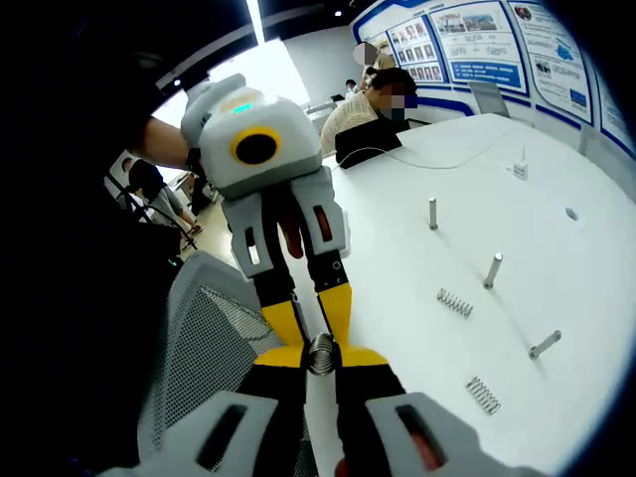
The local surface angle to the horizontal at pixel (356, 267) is 0 degrees.
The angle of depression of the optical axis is 38 degrees.
